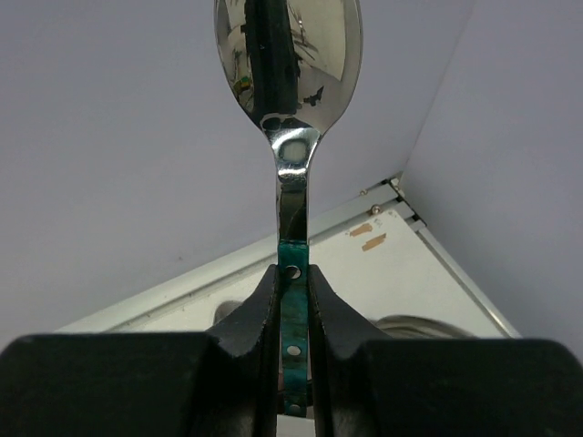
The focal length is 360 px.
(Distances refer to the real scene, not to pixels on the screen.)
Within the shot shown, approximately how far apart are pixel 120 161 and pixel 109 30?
0.079m

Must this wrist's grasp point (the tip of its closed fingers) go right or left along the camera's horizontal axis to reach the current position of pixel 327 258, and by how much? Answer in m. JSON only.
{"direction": "right", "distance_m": 0.029}

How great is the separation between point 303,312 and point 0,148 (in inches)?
6.83

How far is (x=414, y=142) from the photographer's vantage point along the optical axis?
1.299 ft

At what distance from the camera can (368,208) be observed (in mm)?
404

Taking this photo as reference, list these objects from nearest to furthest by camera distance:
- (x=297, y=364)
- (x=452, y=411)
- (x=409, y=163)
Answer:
(x=452, y=411), (x=297, y=364), (x=409, y=163)

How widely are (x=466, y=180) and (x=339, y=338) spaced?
327mm

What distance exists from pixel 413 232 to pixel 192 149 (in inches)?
9.49

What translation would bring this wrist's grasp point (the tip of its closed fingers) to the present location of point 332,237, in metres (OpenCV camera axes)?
(0.036, -0.005, 0.218)

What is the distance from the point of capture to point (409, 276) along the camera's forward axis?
1.136 feet

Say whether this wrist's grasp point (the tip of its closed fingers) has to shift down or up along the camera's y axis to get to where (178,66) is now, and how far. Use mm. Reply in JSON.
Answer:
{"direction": "up", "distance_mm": 104}

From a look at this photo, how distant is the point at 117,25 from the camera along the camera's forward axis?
0.536 ft

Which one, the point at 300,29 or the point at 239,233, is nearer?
the point at 300,29

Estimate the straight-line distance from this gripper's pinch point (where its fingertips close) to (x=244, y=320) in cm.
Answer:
6.1

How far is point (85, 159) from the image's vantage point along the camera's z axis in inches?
8.11

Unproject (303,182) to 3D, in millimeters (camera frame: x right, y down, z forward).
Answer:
(2, -14, 122)

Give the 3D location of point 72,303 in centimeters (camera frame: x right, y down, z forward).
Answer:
(-19.0, 6.7, 29.7)

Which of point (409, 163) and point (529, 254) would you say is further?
point (409, 163)

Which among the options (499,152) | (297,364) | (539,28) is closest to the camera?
(297,364)

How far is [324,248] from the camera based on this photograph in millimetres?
358

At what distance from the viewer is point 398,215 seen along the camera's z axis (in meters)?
0.386

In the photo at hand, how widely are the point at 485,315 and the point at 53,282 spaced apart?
1.201ft

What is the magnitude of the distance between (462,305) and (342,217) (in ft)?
0.485

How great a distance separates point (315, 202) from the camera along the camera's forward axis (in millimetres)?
382

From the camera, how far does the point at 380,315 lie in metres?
0.322

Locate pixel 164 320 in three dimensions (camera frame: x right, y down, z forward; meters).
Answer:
(-0.116, 0.083, 0.309)

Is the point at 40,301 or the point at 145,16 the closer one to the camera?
the point at 145,16
